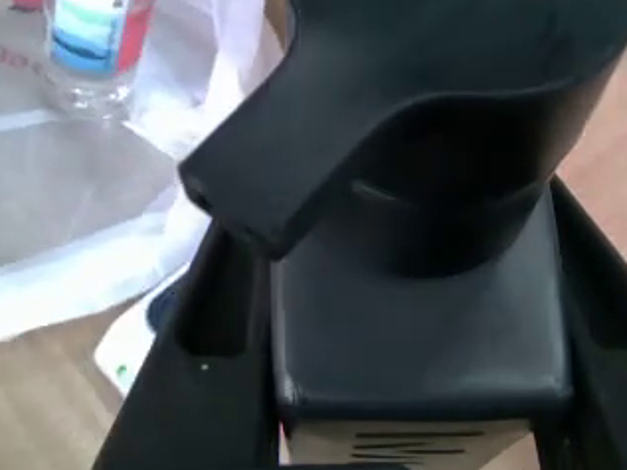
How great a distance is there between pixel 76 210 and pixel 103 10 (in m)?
0.121

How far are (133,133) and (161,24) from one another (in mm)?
88

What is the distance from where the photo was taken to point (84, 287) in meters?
0.339

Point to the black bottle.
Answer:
(451,93)

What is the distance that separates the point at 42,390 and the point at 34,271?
0.200ft

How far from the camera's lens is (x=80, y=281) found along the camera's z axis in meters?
0.339

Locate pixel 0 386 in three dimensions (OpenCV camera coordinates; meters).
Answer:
(-0.158, 0.076, 0.333)

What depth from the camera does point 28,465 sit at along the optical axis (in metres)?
0.324

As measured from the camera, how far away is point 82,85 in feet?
1.265

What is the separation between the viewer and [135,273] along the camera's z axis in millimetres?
344

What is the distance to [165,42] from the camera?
1.456 feet

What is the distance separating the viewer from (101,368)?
0.352 meters

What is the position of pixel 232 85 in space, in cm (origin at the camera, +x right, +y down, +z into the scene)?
(-5.1, -9.3, 39.6)

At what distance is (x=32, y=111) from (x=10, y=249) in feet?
0.305

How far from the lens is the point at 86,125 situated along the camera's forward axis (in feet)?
1.338
